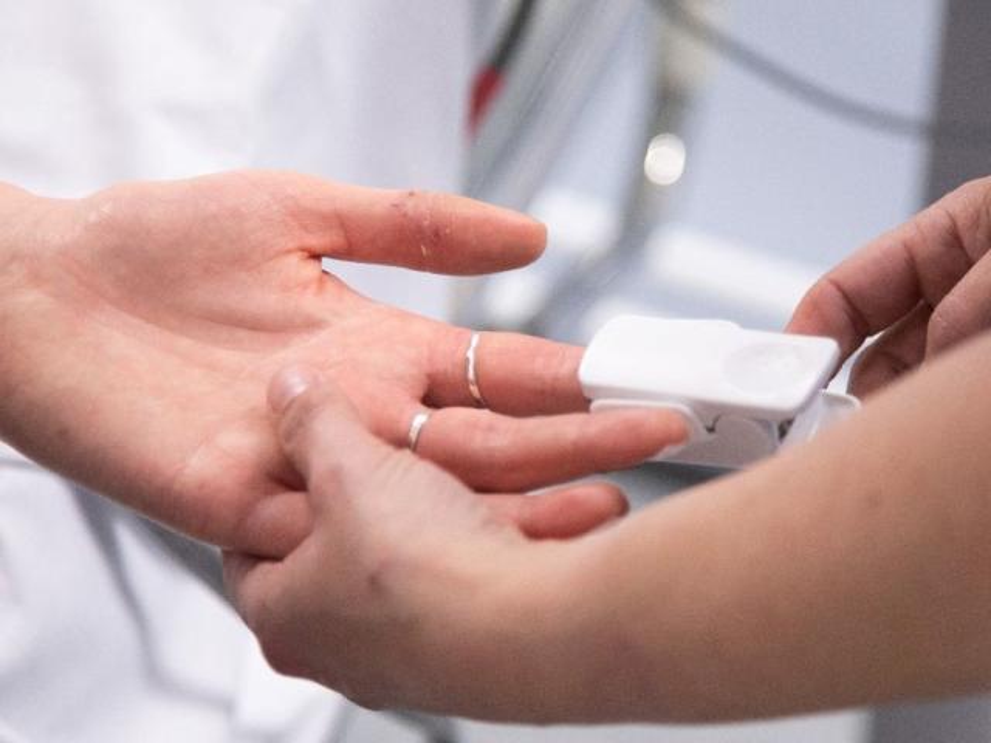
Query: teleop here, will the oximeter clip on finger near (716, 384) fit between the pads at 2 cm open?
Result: nope
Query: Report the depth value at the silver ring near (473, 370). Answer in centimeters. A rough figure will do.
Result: roughly 56 cm
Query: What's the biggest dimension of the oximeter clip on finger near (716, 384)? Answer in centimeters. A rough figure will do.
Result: roughly 6 cm
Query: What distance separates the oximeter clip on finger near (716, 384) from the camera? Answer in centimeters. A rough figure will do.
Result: roughly 51 cm
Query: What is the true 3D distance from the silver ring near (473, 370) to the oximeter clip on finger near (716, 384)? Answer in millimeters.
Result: roughly 77 mm
